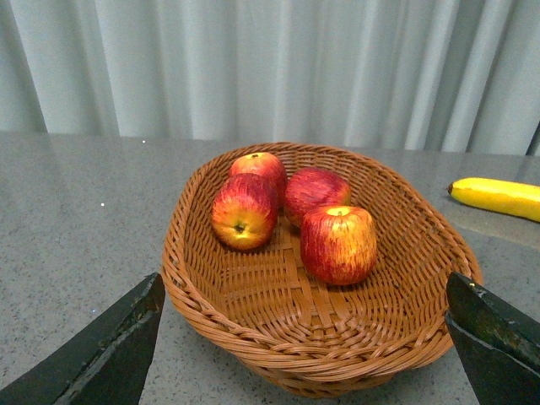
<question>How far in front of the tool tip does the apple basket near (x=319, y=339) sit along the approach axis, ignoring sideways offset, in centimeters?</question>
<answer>Approx. 8.9 cm.</answer>
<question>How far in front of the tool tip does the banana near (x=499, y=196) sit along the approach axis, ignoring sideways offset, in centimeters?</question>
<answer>Approx. 30.4 cm.</answer>
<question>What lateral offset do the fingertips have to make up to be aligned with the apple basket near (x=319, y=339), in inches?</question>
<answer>Right 1.1 in.</answer>
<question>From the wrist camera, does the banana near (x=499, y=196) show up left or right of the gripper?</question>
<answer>Right.</answer>
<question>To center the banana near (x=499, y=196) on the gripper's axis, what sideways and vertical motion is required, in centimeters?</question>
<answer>Right 29.0 cm, down 13.4 cm.</answer>
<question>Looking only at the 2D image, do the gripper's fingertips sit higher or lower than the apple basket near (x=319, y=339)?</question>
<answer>Higher.</answer>
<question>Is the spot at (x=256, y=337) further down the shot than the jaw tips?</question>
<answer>Yes.</answer>
